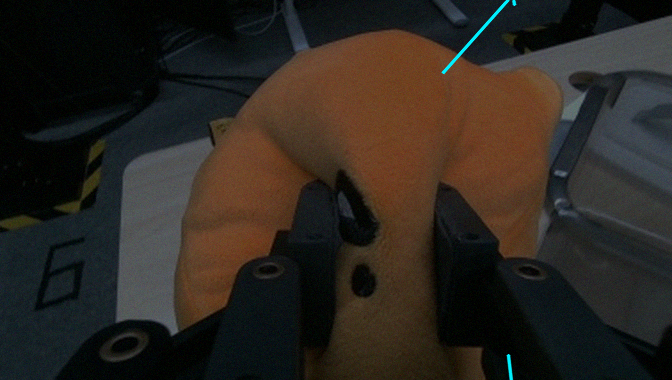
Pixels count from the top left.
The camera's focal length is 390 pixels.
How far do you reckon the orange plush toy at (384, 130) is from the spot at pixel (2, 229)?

Approx. 1565mm.

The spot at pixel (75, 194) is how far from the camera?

Approx. 1279mm.

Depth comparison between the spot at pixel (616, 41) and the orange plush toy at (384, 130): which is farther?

The spot at pixel (616, 41).

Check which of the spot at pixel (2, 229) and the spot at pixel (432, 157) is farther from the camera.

The spot at pixel (2, 229).

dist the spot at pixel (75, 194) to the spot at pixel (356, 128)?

Approx. 1473mm.

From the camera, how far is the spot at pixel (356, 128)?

Approx. 83mm.

